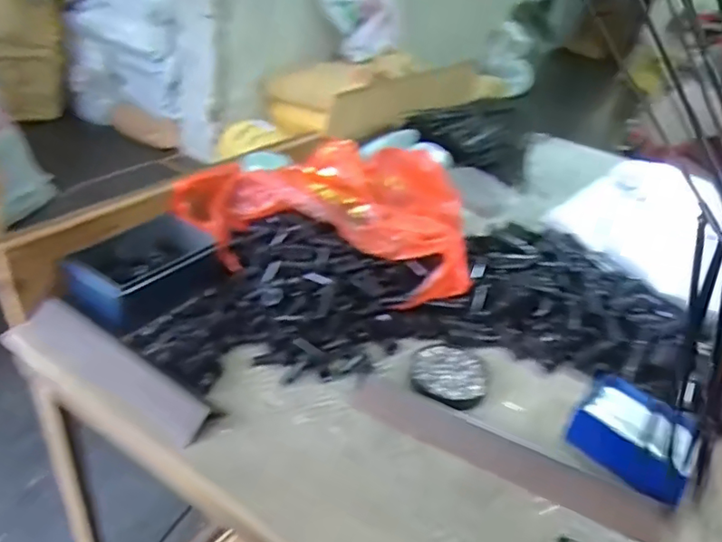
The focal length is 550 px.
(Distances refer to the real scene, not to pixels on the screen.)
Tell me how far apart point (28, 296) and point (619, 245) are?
32.49 inches

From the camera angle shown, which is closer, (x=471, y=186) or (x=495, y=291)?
(x=495, y=291)

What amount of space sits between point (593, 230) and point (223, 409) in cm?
67.1

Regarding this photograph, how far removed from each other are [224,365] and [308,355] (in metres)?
0.09

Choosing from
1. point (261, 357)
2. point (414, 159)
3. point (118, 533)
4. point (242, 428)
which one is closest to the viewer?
point (242, 428)

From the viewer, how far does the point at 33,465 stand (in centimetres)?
137.1

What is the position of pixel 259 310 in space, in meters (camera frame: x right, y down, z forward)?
(-0.116, 0.045, 0.629)

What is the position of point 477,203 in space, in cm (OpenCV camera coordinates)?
(22.1, -12.8, 103.6)

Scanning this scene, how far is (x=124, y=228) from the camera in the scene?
26.18 inches

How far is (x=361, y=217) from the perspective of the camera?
2.262 feet

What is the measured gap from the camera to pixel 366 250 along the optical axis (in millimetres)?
691

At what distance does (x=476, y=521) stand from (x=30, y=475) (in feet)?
4.33

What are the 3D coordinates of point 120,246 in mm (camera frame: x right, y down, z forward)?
(-289, -30, 660)

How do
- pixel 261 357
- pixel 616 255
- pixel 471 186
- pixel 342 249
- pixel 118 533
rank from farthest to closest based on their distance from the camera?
pixel 118 533 > pixel 471 186 > pixel 616 255 > pixel 342 249 > pixel 261 357

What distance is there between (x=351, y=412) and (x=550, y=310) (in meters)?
0.31

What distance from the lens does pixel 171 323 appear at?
2.055 ft

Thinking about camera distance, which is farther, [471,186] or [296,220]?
[471,186]

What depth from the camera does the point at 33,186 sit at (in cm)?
239.9

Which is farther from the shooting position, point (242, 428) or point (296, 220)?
point (296, 220)

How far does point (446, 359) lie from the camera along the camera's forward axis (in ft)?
2.03

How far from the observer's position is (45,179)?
8.275 feet

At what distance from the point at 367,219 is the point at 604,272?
0.37 m

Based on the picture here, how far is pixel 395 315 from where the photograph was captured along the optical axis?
67.8 cm
